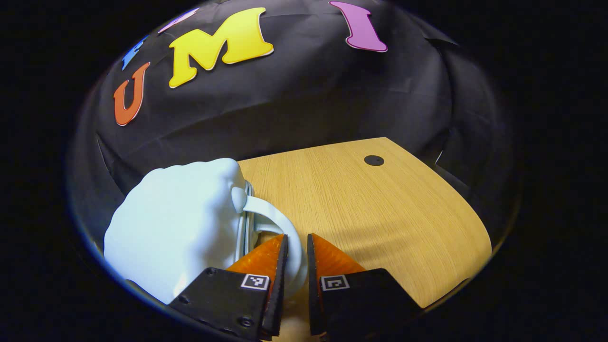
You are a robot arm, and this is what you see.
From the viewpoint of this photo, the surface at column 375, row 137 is 0.52 m away.
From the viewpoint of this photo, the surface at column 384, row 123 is 0.49 m away.
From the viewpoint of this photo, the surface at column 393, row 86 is 0.39 m away.
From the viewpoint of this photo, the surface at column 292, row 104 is 0.42 m away.
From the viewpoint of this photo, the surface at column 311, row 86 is 0.39 m away.
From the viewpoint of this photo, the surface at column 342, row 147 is 0.50 m away.
